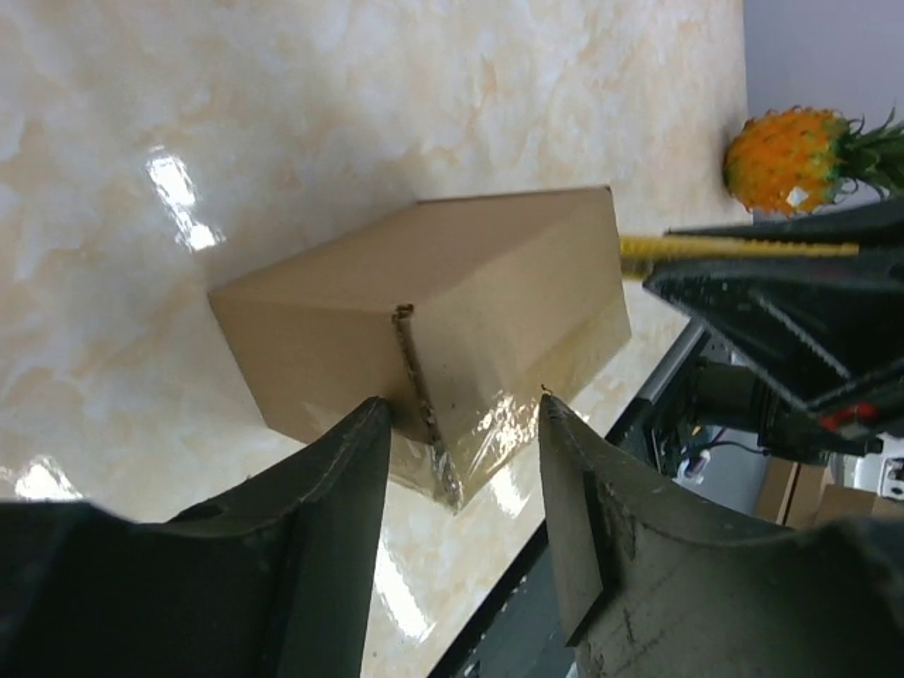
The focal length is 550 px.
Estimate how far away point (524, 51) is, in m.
0.310
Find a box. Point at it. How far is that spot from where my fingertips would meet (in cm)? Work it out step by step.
Where the fingertips would meet: pixel (462, 411), depth ≈ 14.9 cm
Box: pixel (454, 310), depth ≈ 14.2 cm
Ahead = object depth − fingertip depth = 14.2 − 14.9 = -0.7 cm
Right of the fingertips ≈ -0.2 cm
Down from the fingertips ≈ -2.7 cm
Distance = √(ahead² + right² + down²) = √((-0.7)² + (-0.2)² + (-2.7)²) = 2.8 cm
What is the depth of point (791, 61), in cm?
60.3
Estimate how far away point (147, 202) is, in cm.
17.9
